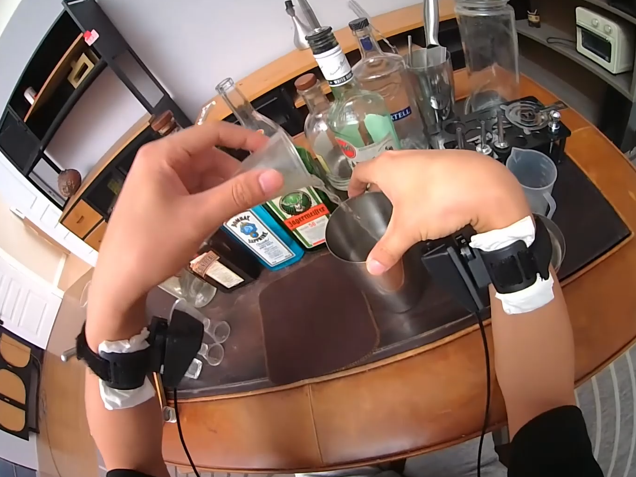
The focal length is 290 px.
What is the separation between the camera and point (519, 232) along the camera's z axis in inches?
5.64

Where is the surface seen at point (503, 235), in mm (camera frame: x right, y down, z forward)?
(114, -2, 151)

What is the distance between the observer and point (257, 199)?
0.169 m

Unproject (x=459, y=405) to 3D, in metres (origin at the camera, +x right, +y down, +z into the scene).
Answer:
(0.163, 0.196, 0.264)

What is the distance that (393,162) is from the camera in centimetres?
19.8

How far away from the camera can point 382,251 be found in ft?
0.728

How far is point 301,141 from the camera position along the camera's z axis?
490 mm

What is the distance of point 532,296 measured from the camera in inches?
6.01

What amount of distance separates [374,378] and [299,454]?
15.0 centimetres

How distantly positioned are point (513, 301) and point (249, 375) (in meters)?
0.388

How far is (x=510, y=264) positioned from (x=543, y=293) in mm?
37

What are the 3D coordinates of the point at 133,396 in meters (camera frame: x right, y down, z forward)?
(-0.138, 0.116, 0.155)

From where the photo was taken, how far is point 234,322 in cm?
48.3

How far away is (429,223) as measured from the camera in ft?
0.590

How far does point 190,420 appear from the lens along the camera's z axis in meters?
0.399
